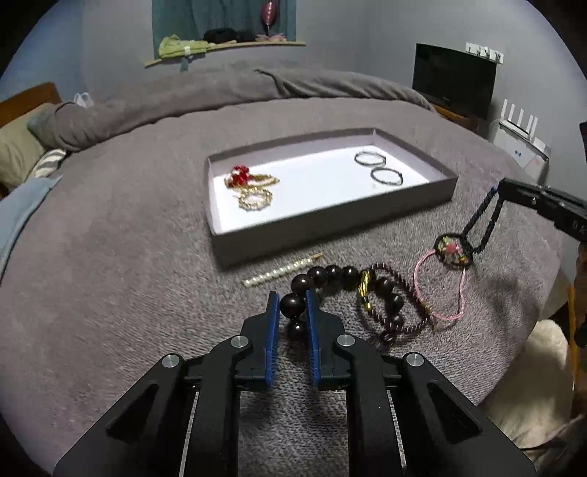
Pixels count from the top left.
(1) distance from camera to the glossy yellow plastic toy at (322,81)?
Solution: I can't answer that: there isn't a glossy yellow plastic toy in the photo.
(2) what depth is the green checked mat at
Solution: I don't see a green checked mat.
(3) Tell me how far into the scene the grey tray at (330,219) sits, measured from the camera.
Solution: 7.4 inches from the camera.
